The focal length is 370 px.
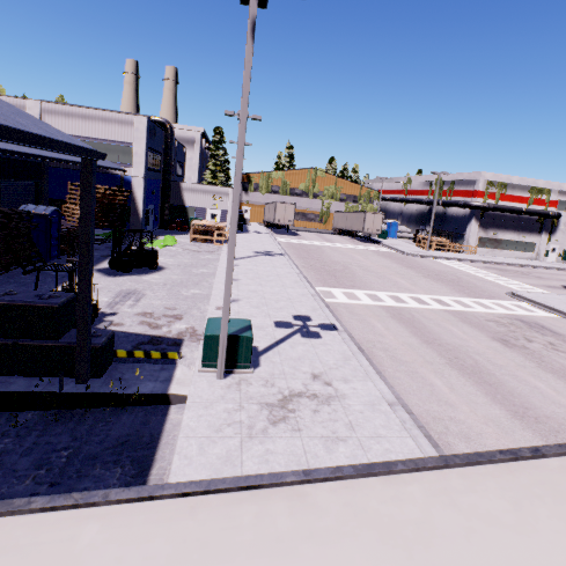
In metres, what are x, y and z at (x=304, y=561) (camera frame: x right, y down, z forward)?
(0.08, 0.92, 1.31)

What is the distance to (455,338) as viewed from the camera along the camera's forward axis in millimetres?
15922

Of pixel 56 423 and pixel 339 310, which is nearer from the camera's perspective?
pixel 56 423

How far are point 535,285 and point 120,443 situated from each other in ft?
113

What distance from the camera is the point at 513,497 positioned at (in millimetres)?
1554

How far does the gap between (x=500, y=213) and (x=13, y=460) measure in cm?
5498

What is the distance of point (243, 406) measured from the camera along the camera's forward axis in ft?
29.5

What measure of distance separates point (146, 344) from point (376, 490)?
11.5 metres

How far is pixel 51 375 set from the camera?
9.80 meters

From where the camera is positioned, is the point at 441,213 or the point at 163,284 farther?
the point at 441,213

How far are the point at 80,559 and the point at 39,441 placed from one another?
8593mm

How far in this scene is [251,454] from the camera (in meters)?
7.47

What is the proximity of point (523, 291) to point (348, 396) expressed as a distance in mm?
23337

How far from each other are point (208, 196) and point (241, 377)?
33.0 meters

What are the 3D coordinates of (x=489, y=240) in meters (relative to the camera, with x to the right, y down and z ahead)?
(28.29, -5.99, 49.23)

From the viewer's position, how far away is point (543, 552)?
1.33 meters

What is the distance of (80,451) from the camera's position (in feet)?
26.4

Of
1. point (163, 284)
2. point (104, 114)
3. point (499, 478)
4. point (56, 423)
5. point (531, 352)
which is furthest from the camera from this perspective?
point (104, 114)

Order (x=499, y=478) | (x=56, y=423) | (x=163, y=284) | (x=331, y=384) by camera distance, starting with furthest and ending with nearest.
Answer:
(x=163, y=284) → (x=331, y=384) → (x=56, y=423) → (x=499, y=478)

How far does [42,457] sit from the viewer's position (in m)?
7.85

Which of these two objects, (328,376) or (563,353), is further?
(563,353)

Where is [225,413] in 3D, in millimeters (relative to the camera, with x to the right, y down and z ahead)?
(-1277, 2891, 8647)

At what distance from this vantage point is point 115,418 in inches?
360
